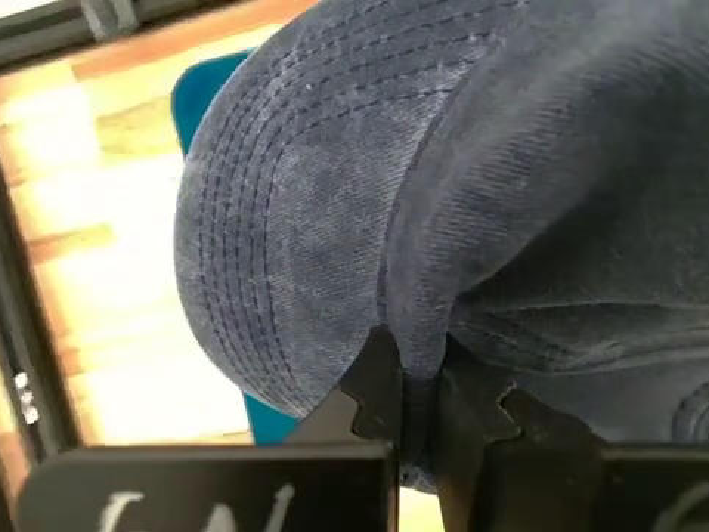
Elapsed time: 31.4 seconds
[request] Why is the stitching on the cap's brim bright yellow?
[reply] The stitching isn't bright yellow; it is dark, close to the colour of the fabric.
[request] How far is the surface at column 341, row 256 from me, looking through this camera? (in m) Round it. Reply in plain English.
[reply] Its depth is about 0.11 m.
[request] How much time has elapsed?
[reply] 31.4 seconds have elapsed.
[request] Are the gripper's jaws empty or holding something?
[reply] They are holding something, with fabric pinched between them.
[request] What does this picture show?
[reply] A close view from above of dark gripper jaws pinching a faded dark blue cap, with a teal object and a light wood-look surface beneath it.
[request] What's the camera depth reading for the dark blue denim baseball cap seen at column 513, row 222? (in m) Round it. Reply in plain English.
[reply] 0.08 m, roughly.
